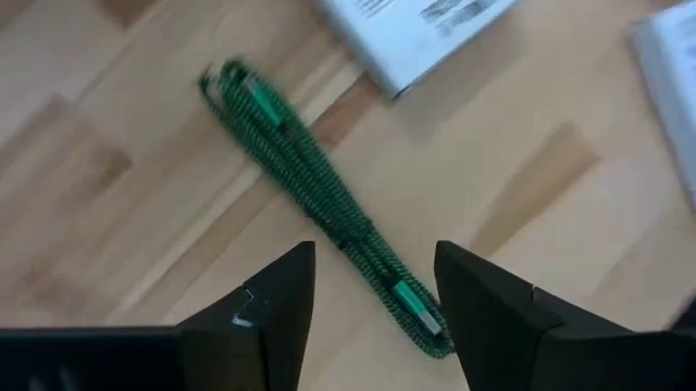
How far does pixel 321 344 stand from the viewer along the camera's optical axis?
17.6 cm

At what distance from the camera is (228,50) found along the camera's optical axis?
0.16 metres

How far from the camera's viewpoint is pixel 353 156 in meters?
0.17

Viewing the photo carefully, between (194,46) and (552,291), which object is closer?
(194,46)

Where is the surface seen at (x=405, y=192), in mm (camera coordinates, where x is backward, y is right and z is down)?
(-179, 28, -3)

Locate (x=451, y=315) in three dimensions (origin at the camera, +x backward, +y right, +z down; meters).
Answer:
(-0.092, 0.027, 0.031)

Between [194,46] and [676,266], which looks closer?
[194,46]

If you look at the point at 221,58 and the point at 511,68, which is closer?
the point at 221,58

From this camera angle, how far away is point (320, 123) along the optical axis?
0.561 feet

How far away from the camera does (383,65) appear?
0.523 ft

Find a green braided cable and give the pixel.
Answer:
(315, 196)

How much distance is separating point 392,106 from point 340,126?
2.8 centimetres

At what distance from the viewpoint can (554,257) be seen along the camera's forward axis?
194mm

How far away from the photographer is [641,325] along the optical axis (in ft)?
0.67

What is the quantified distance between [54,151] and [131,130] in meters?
0.03

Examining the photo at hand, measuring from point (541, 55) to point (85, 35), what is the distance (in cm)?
22.2

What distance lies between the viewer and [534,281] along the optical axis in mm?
193
